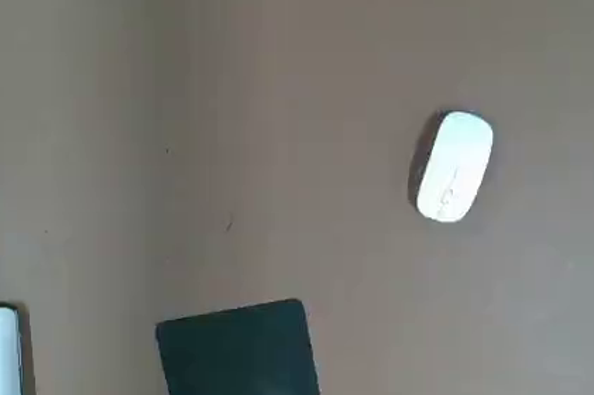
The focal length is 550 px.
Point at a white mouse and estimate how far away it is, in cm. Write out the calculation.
Position in the image: (460, 151)
Edges: (436, 220), (474, 114)
Apparent span = √((474 - 436)² + (220 - 114)²) = 113 px
Physical span ≈ 11.3 cm
Distance = focal length · physical span / apparent span = 550 · 11.3 / 113 = 55.0 cm
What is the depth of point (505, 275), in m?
0.59
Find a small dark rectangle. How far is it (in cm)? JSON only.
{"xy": [240, 375], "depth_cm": 60.3}
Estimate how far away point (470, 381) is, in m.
0.60
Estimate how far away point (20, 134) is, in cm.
56.7
